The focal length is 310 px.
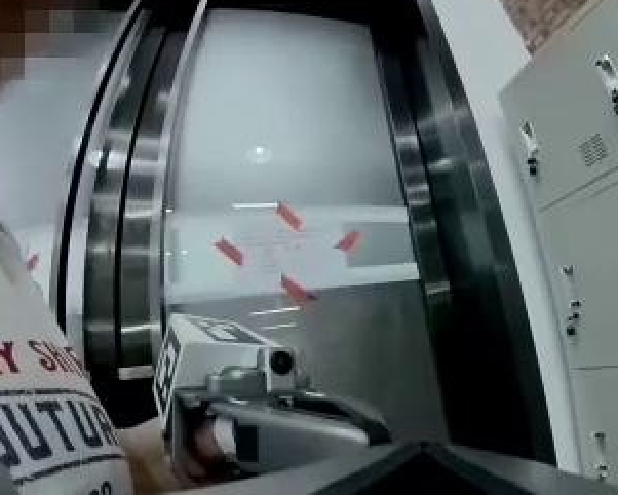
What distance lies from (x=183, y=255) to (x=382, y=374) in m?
0.591

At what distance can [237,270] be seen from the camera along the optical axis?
826 mm

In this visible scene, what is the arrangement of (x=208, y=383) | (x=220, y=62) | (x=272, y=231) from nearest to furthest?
1. (x=208, y=383)
2. (x=272, y=231)
3. (x=220, y=62)

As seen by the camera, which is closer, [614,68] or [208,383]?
[208,383]

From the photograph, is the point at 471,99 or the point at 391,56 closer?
the point at 471,99

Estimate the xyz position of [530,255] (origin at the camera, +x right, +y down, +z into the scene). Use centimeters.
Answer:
(60.1, 0.7, 70.8)

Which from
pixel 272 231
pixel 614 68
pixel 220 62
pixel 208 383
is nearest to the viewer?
pixel 208 383

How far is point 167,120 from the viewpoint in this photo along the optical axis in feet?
3.028

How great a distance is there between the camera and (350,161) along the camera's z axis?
38.48 inches

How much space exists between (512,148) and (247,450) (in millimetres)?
1023

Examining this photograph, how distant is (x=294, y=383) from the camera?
206mm

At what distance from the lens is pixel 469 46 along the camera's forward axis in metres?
1.034

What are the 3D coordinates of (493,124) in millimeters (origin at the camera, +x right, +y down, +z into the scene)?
(570, -435, 879)

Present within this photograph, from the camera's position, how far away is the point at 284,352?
0.211 meters

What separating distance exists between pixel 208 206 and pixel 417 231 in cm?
59.2

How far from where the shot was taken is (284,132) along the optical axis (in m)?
0.989

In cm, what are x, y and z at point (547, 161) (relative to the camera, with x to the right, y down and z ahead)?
(60.1, -25.8, 65.1)

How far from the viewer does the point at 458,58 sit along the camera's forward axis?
3.234 ft

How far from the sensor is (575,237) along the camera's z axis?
1.844 feet

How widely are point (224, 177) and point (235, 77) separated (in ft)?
1.295

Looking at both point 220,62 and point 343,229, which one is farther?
point 220,62

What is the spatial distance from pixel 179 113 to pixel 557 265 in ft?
3.855

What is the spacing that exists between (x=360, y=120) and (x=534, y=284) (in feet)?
2.546
